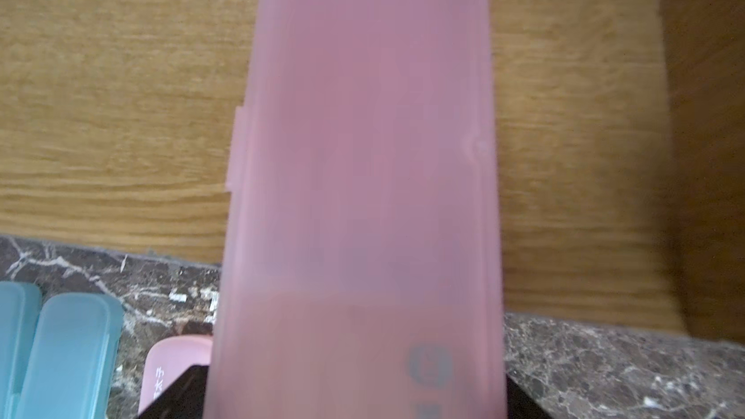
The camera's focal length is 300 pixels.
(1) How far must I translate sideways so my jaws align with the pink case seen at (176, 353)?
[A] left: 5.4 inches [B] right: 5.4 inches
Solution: [A]
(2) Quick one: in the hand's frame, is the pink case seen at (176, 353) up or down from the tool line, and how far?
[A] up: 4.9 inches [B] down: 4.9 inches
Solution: [B]
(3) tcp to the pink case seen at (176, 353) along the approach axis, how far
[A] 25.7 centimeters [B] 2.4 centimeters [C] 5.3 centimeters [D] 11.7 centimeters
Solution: [D]
